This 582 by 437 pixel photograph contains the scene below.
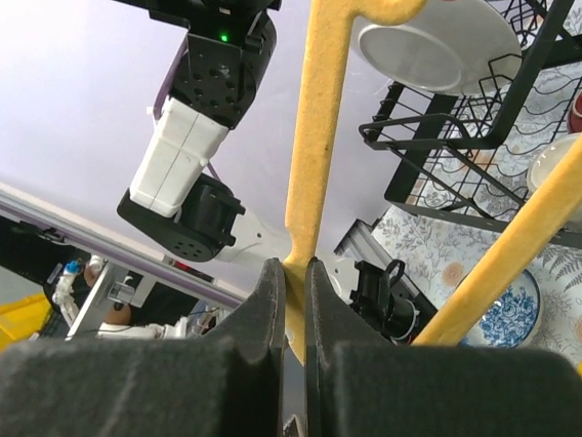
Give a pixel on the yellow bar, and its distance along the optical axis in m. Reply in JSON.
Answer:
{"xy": [322, 119], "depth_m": 0.114}

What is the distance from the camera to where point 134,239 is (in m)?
0.829

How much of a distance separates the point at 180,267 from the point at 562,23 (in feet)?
2.518

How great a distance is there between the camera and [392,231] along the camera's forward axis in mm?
798

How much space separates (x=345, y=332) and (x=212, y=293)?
2.760 feet

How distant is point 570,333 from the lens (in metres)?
0.430

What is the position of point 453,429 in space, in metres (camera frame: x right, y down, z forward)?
(0.012, 0.016, 0.030)

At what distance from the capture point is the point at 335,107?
0.113 metres

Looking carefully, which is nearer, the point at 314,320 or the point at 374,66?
the point at 314,320

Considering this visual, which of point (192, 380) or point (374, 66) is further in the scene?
point (374, 66)

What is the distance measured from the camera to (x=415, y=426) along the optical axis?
3.0 centimetres

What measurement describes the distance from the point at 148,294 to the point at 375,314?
65.0 cm

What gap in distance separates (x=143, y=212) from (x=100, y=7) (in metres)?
0.425

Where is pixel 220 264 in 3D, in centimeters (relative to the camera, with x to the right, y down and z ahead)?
(-15.5, 10.1, 89.4)

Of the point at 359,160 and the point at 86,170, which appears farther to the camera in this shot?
the point at 359,160

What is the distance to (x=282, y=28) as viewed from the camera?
2.395 ft

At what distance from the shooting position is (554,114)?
1.856ft

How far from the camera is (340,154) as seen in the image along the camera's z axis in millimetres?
850
